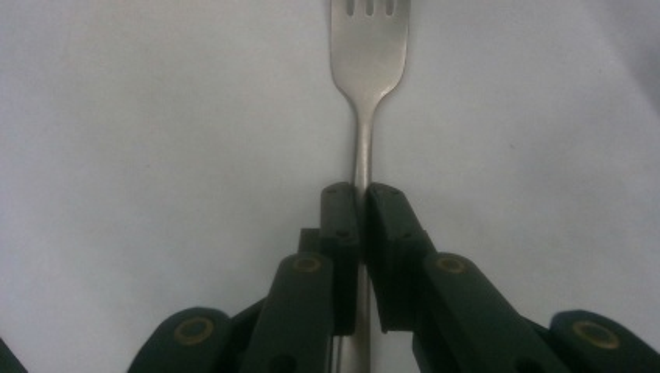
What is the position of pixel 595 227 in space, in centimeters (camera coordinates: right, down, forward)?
(8.7, 1.3, 11.0)

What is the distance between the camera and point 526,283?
112 millimetres

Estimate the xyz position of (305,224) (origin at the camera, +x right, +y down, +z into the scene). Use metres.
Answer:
(-0.008, 0.013, 0.112)

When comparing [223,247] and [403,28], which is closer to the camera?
[403,28]

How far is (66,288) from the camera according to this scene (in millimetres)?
117

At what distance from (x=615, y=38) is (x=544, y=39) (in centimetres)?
2.2

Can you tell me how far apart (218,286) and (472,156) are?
0.312 ft

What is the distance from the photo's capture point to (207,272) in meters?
0.115

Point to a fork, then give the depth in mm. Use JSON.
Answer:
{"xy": [366, 94], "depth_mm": 95}

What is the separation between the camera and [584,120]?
10.7 cm

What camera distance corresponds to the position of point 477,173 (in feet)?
0.360

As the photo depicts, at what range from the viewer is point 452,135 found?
0.358ft

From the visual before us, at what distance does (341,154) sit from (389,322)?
5.5 cm

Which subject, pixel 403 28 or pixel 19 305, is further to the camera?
pixel 19 305

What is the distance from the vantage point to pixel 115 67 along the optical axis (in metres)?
0.110

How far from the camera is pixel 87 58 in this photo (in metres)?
0.110

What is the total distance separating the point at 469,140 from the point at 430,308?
6.7 centimetres

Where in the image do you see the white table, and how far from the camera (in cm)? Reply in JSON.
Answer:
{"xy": [142, 117], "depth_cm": 11.1}
